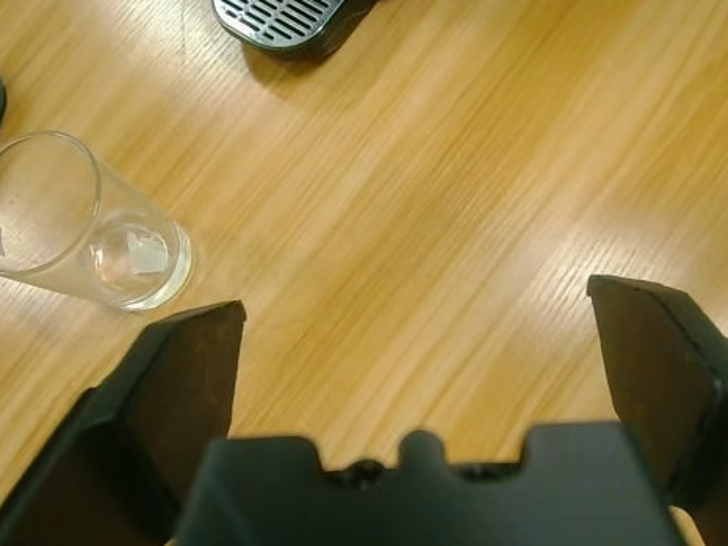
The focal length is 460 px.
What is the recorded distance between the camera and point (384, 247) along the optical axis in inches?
11.30

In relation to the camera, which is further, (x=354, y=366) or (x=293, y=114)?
(x=293, y=114)

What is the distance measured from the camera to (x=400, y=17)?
1.094ft

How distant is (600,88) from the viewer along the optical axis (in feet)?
0.96

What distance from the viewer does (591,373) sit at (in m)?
0.24

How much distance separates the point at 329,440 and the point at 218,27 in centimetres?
29.0

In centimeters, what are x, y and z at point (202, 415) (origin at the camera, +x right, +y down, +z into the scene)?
(-3.4, 3.0, 10.1)

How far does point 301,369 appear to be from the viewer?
0.27 meters

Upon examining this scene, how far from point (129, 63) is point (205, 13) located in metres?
0.06

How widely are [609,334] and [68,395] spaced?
0.31 meters

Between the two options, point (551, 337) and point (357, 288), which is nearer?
point (551, 337)

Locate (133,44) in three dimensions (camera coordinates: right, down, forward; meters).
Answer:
(-0.158, -0.157, 0.366)

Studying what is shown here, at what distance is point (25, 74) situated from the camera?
376 millimetres

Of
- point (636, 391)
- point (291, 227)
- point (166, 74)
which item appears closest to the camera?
point (636, 391)

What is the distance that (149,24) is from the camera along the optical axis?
0.37 m

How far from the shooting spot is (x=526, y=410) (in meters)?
0.24

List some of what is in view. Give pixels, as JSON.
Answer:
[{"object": "glass", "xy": [72, 229]}]

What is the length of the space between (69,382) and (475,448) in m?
0.25
